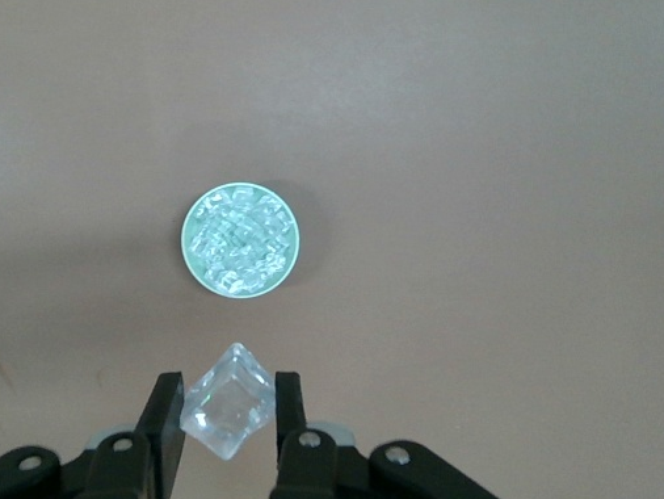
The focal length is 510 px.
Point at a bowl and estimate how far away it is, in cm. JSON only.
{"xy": [188, 242], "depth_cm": 59.3}
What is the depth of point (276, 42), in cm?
60.3
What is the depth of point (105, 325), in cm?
65.3
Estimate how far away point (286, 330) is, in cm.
65.2
